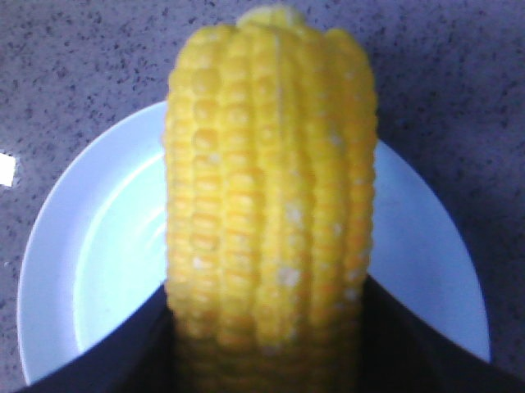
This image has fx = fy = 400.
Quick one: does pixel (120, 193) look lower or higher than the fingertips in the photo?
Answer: higher
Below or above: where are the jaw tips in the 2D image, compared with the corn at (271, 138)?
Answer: below
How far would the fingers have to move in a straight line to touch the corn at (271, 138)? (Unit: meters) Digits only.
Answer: 0.057
